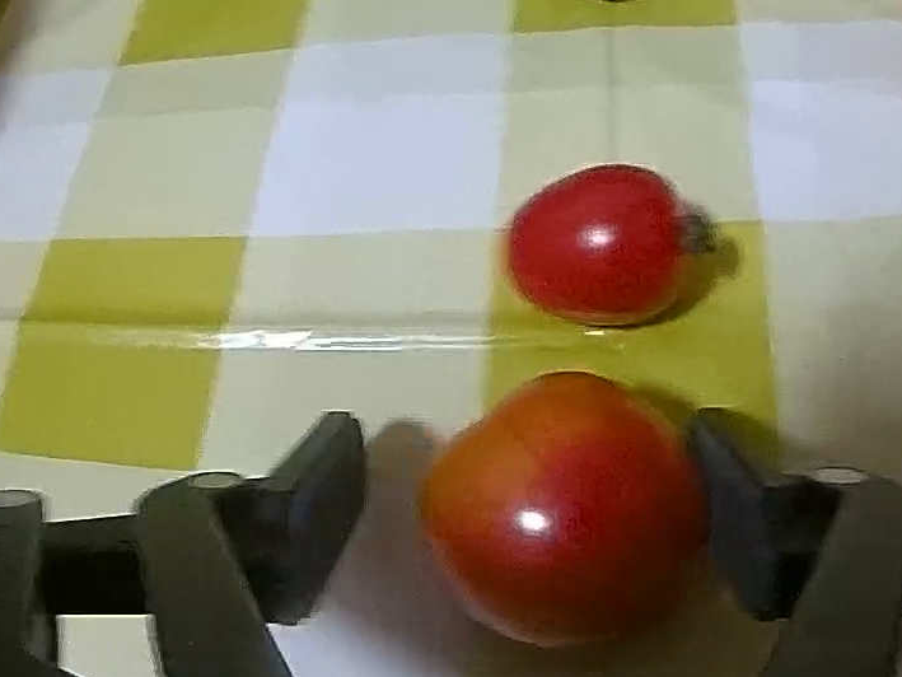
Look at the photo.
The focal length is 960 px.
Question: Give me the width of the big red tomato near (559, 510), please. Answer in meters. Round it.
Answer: 0.04 meters.

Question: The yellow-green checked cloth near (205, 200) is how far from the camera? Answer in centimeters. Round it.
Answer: 22 centimeters.

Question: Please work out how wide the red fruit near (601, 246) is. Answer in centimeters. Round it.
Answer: 3 centimeters.

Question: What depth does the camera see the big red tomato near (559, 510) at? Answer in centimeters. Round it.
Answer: 12 centimeters.

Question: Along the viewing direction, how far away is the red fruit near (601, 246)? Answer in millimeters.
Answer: 170 millimeters.

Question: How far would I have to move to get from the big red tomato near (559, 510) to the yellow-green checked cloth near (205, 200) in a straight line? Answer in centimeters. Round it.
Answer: 13 centimeters.

